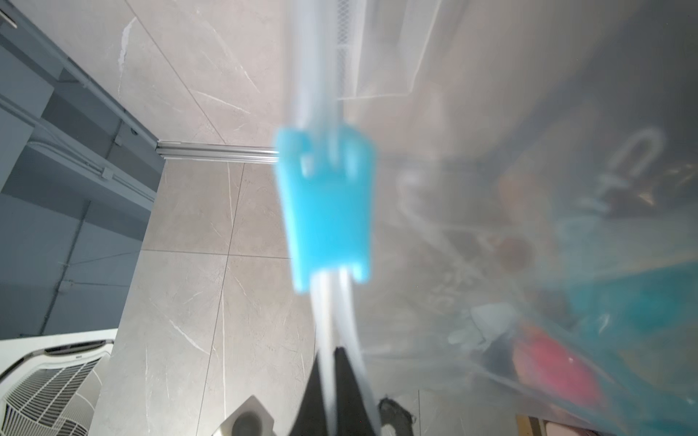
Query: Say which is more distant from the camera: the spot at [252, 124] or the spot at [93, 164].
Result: The spot at [93, 164]
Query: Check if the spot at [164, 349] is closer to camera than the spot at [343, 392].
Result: Nope
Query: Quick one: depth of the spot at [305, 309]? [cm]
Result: Roughly 62.9 centimeters
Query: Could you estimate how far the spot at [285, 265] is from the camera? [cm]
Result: Roughly 66.3 centimeters
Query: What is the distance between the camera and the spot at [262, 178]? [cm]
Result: Roughly 72.9 centimeters
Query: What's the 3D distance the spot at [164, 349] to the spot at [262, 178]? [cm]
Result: Roughly 46.7 centimeters
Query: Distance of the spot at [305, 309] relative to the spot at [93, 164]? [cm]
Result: Roughly 197.0 centimeters
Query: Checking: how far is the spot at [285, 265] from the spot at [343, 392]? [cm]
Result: Roughly 61.4 centimeters
